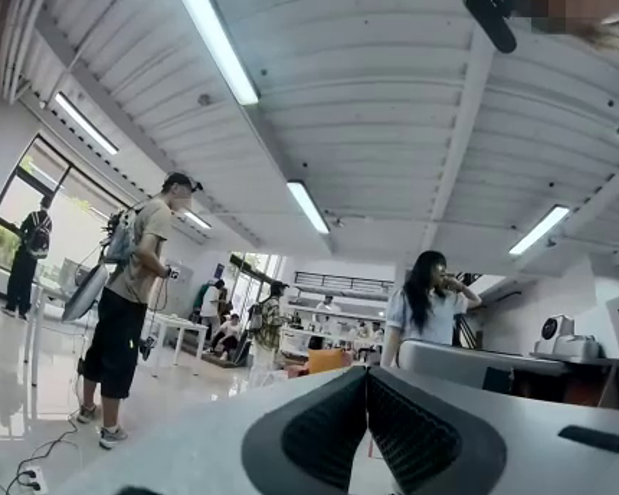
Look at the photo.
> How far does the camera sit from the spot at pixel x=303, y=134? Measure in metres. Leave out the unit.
2.25
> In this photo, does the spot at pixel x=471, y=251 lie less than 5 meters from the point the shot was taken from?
Yes.
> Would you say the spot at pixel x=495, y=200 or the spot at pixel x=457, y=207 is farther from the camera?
spot at pixel x=457, y=207
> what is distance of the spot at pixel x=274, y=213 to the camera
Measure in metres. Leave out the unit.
4.04
